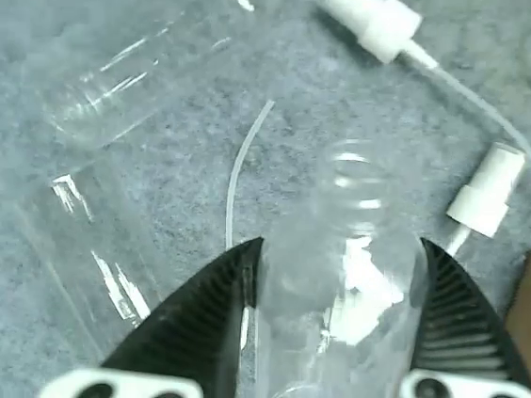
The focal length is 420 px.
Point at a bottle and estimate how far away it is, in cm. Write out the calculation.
Location: (342, 278)
Edge pixels: (259, 268), (426, 271)
Size in pixels = sqrt((426 - 259)**2 + (271 - 268)**2) = 167 px
Real size ~ 4.3 cm
Distance from the camera = focal length * real size / size in pixels = 420 * 4.3 / 167 = 10.8 cm
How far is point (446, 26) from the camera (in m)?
0.19
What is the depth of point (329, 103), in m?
0.20
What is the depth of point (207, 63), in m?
0.19
